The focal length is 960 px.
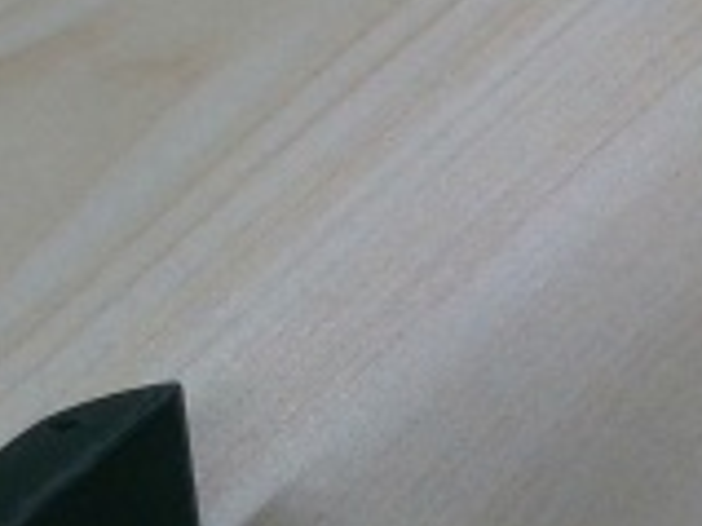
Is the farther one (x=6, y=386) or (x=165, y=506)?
(x=6, y=386)

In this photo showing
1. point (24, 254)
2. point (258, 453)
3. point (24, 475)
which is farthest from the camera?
point (24, 254)

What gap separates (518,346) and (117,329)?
1.86 inches

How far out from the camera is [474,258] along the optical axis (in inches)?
4.61

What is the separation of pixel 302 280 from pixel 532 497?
0.039 metres

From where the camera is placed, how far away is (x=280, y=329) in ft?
0.384

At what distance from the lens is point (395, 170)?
0.126m

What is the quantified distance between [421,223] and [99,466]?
2.24 inches

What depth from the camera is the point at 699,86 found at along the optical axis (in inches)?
4.91

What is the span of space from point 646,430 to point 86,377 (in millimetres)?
64

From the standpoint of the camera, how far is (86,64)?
0.146 m

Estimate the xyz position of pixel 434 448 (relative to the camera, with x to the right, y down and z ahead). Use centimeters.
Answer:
(0.9, 2.0, 10.5)

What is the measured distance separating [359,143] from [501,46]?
0.025m

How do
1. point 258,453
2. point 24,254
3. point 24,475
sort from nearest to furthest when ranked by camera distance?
point 24,475 < point 258,453 < point 24,254

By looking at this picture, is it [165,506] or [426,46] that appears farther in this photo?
[426,46]

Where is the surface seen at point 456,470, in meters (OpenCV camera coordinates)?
(0.012, 0.023, 0.103)

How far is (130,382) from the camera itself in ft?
0.385

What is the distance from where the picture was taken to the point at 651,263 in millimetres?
112

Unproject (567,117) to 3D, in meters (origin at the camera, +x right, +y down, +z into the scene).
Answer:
(0.029, -0.019, 0.126)

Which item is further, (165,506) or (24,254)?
(24,254)

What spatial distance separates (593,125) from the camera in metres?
0.124

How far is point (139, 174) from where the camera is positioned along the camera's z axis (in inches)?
5.26

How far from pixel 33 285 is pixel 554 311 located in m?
0.063
